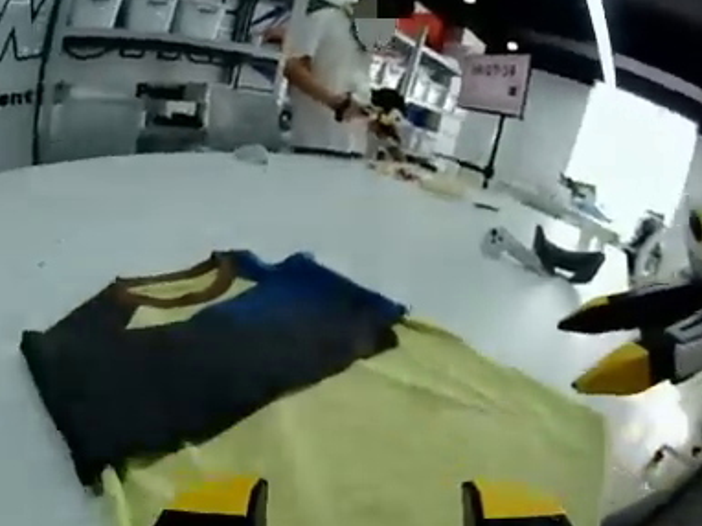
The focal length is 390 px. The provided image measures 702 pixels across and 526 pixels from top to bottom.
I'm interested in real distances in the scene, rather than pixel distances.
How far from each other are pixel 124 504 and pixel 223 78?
3.18 meters

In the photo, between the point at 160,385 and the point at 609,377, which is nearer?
the point at 609,377

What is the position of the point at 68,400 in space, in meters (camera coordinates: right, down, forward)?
(-0.182, 0.080, 0.190)

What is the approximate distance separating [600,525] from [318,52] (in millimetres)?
1640

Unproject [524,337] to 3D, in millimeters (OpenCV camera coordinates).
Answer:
(213, 87, 438)

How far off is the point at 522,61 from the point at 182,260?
6.432 feet

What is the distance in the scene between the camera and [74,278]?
0.33m

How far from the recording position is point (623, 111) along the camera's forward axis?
4228mm

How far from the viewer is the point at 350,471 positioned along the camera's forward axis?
0.697 ft

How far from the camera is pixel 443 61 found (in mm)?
3823

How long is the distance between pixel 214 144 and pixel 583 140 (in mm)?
4798

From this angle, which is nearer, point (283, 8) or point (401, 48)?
point (283, 8)

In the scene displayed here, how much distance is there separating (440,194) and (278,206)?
742 millimetres

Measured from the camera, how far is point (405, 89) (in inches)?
139.90

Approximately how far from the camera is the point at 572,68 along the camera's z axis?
4.51m

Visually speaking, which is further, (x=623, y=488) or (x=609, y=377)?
(x=623, y=488)

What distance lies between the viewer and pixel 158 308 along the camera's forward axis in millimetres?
320

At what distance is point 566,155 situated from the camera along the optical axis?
15.492 feet

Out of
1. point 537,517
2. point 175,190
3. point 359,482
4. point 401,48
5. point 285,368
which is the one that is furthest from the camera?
point 401,48

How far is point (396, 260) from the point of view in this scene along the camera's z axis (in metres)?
0.58

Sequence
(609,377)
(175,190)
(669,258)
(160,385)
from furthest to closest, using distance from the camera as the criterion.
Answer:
1. (669,258)
2. (175,190)
3. (160,385)
4. (609,377)

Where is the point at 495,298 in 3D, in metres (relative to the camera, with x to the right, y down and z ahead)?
(0.207, 0.048, 0.534)

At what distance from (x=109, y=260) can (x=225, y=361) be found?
22.6cm
